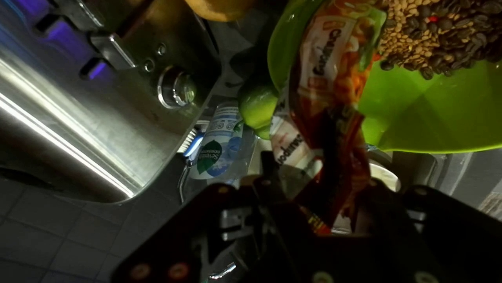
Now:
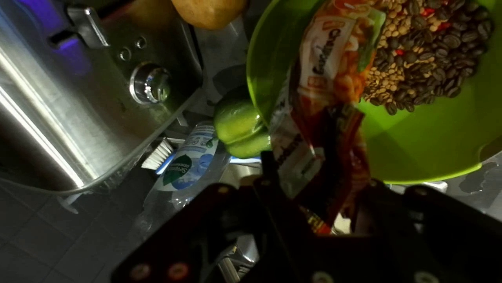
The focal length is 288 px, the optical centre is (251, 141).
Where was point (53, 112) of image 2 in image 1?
[97, 138]
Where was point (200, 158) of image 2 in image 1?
[228, 142]
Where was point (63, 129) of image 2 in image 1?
[109, 151]
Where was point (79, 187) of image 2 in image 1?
[130, 196]
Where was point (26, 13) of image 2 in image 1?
[55, 53]
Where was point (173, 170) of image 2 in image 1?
[205, 157]
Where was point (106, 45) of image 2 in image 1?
[134, 66]
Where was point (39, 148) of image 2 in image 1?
[90, 172]
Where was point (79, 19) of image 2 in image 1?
[103, 44]
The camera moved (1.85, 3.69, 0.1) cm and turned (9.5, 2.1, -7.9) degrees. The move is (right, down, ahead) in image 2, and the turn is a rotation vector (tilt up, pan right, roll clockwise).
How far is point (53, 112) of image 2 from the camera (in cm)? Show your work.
Same point in image 1: (97, 138)
Lens distortion: small
With the camera's turn undone = (97, 138) rotated by (-9.5, -2.1, 7.9) degrees = (81, 164)
Disparity in y = 164 - 112 = 52 px
Pixels from centre = 164 - 141 = 23 px
Depth = (focal length · move down - pixels from centre · move ahead) / disparity = (288 · 3.69 - 23 · 0.1) / 52 = (1062.72 - 2.3) / 52 = 1060.42 / 52 = 20.4 cm
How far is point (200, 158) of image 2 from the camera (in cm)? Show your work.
Same point in image 1: (228, 142)
Lens distortion: small
With the camera's turn undone = (228, 142) rotated by (-9.5, -2.1, 7.9) degrees = (214, 186)
Disparity in y = 186 - 158 = 28 px
Pixels from centre = 186 - 141 = 45 px
Depth = (focal length · move down - pixels from centre · move ahead) / disparity = (288 · 3.69 - 45 · 0.1) / 28 = (1062.72 - 4.5) / 28 = 1058.22 / 28 = 37.8 cm
